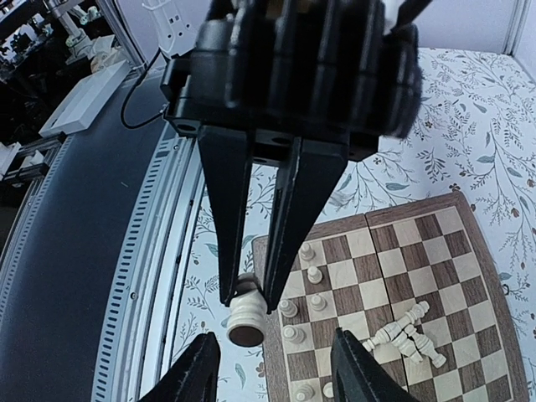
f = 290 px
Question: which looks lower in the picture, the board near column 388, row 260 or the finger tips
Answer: The finger tips are lower in the picture.

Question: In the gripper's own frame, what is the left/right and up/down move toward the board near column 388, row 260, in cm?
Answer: It's 13 cm right and 10 cm down in the gripper's frame.

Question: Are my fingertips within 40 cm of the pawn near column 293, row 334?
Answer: Yep

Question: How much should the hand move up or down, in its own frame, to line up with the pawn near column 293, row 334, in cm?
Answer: For the arm to point straight at the pawn near column 293, row 334, its up/down shift in the end effector's frame is 16 cm down.

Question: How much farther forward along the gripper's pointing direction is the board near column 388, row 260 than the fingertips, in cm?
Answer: I'd say 18 cm.

